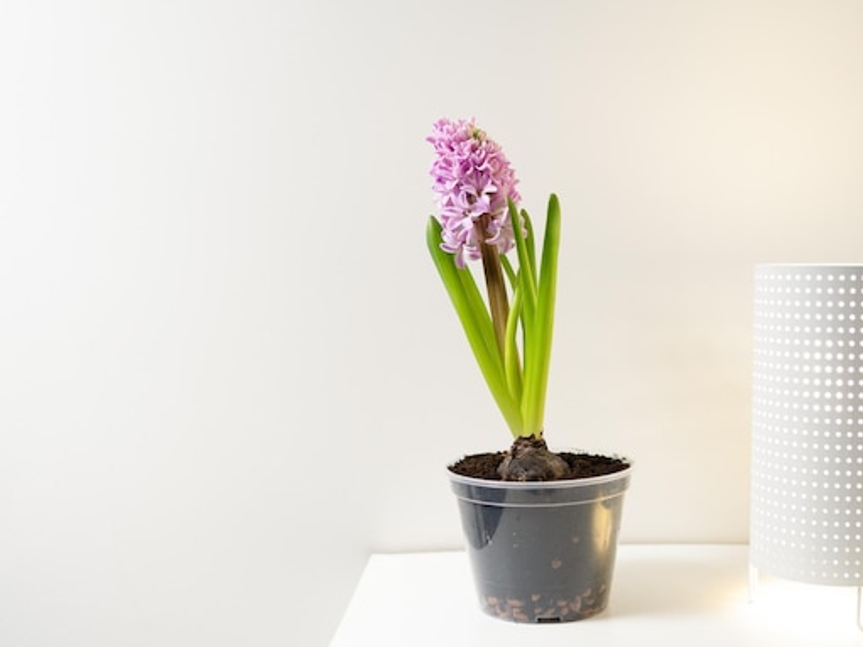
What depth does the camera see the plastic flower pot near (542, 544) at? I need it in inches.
41.3
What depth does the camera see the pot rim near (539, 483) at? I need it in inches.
40.9
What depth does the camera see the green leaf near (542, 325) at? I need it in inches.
42.4
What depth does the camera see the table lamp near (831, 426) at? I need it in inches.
40.6
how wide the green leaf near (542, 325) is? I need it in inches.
0.6
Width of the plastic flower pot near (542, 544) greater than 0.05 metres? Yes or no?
yes
